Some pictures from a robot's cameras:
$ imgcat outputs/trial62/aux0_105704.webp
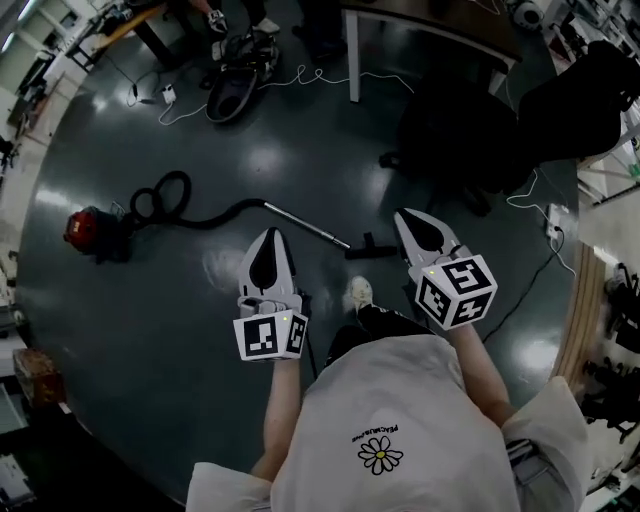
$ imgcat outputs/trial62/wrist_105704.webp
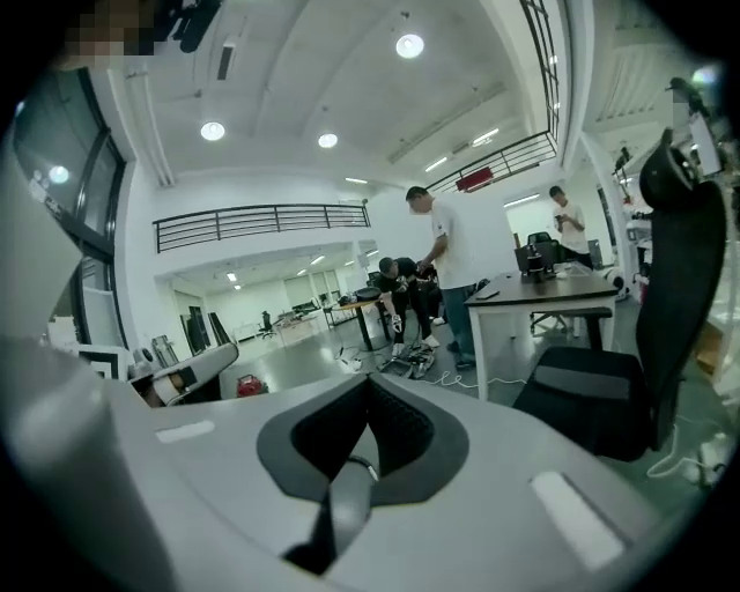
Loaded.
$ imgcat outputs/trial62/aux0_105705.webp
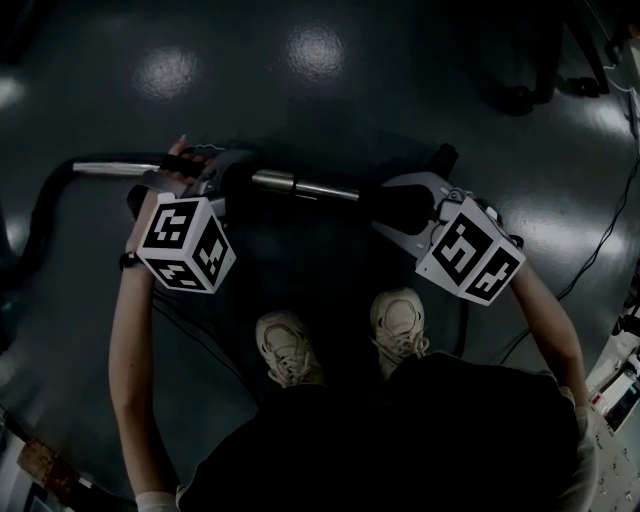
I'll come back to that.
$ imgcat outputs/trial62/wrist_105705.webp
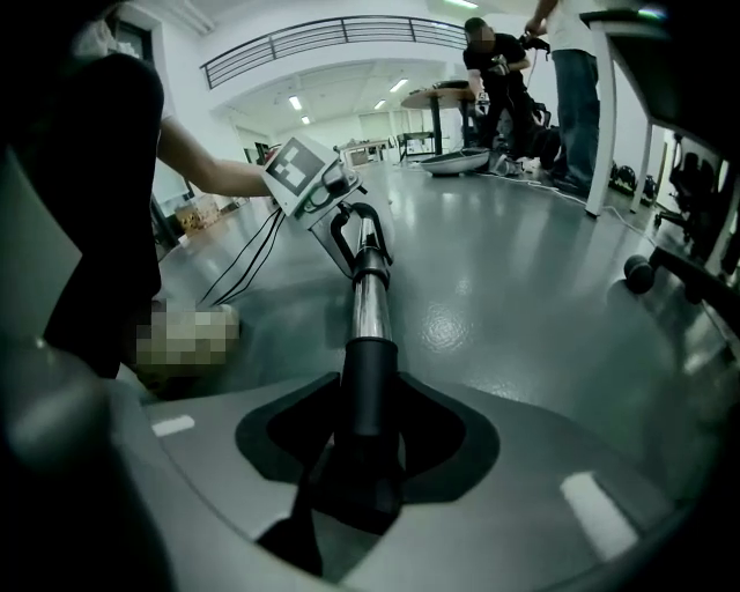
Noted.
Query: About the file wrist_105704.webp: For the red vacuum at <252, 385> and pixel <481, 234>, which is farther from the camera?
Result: Pixel <481, 234> lies farther out.
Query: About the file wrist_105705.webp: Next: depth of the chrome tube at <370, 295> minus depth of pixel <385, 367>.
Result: About 0.05 meters further away.
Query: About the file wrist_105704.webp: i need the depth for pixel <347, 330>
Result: 4.04 meters or so.
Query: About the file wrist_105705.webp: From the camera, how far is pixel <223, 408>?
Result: The camera is 0.13 meters from pixel <223, 408>.
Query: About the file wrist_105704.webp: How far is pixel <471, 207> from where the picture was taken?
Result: Depth: 3.34 meters.
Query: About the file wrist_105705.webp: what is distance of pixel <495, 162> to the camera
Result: Maybe 0.76 meters.
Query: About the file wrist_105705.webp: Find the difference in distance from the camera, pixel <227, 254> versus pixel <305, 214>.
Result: About 0.34 meters.
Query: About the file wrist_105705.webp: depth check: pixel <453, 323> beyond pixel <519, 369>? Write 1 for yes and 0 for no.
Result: 1
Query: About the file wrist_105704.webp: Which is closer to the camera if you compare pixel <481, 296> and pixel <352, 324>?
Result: Pixel <481, 296> is in front.
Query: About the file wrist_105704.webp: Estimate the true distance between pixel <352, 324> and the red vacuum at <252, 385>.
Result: 3.29 meters or so.
